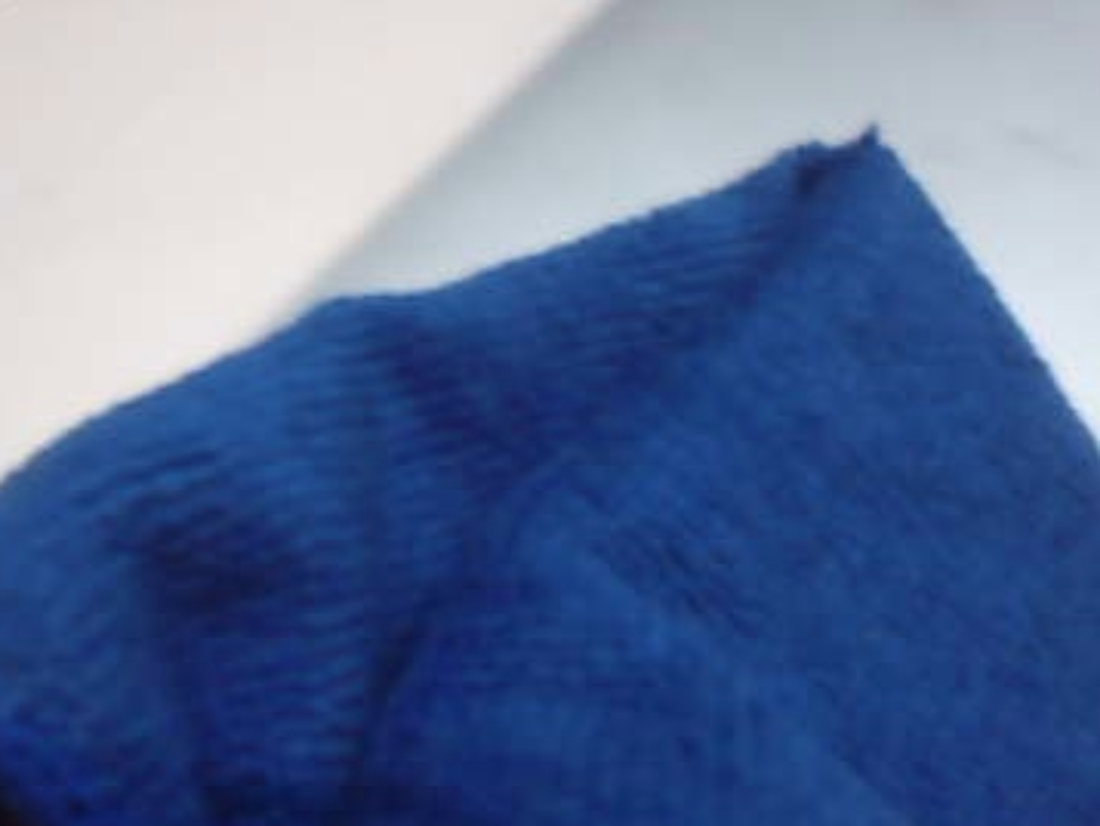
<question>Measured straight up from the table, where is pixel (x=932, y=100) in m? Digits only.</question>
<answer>0.022</answer>
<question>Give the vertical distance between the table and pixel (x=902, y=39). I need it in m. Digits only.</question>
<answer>0.022</answer>
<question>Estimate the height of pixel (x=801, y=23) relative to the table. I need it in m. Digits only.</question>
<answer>0.022</answer>
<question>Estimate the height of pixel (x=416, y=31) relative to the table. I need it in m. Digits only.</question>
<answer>0.000</answer>
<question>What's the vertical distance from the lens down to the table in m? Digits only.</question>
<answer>0.188</answer>
